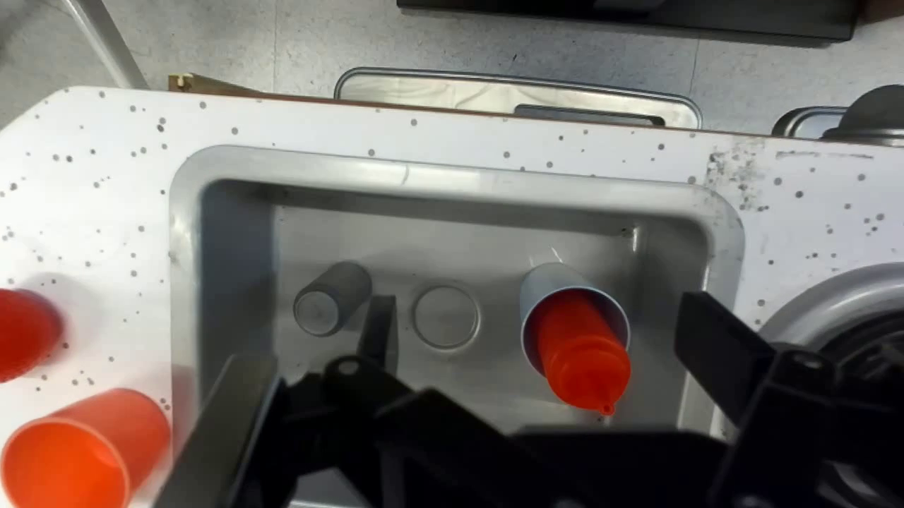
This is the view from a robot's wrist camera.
### Which is horizontally closer to the image's right edge, the cup or the grey cylinder at pixel (334, 295)?
the grey cylinder

### If you stood beside the camera facing the same way as the lens, which side is the cup on, left or right?
left

### Which would be the incorrect pick if the instruction was 'take the one on the left in this view', the red squeeze bottle at pixel (582, 351) or the grey cylinder at pixel (334, 295)?
the red squeeze bottle

### Starting a slow downward pan at the top of the picture, which would a viewer see before the other: the grey cylinder at pixel (334, 295) or the cup?
the grey cylinder

